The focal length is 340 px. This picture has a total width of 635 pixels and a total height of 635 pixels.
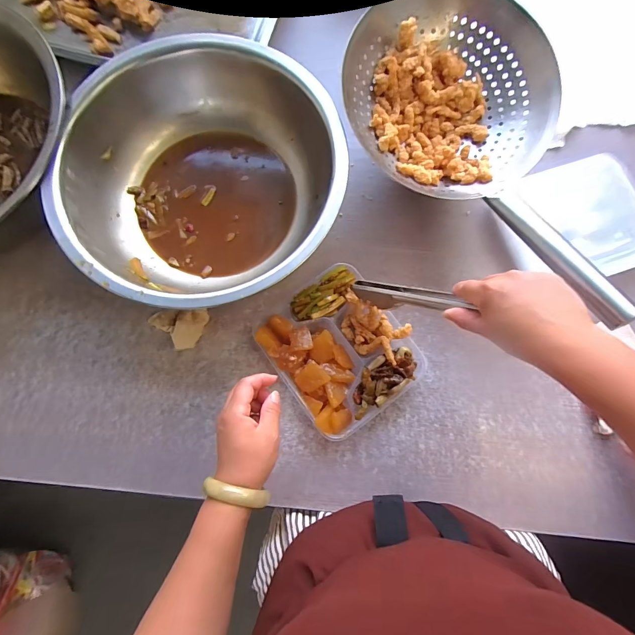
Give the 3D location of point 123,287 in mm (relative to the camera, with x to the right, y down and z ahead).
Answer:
(-239, -37, 414)

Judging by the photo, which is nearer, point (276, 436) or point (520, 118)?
point (276, 436)

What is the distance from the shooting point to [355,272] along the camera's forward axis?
51.9 cm

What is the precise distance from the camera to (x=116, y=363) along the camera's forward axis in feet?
1.677

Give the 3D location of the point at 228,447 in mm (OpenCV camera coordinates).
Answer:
(-91, 133, 343)

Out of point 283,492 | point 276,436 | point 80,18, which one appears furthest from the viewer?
point 80,18

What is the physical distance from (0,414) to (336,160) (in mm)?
606

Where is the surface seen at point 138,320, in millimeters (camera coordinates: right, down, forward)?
(-278, 5, 521)

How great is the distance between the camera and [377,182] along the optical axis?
57.3 cm

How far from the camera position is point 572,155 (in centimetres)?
59.5

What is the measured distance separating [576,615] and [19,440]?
2.156ft

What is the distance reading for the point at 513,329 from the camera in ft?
1.000

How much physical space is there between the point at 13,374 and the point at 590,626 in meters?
0.690

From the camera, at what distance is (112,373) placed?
19.97 inches

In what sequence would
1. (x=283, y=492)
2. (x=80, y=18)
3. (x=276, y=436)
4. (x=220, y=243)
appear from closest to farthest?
(x=276, y=436) < (x=283, y=492) < (x=220, y=243) < (x=80, y=18)

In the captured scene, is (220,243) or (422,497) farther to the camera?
(220,243)

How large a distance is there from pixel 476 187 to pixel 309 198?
0.792 ft

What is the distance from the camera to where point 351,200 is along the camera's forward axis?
572 millimetres

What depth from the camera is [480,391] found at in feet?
1.672

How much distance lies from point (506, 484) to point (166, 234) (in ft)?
2.079

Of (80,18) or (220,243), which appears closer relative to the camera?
(220,243)

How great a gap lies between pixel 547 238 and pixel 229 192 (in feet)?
1.508

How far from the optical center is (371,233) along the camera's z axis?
22.34 inches
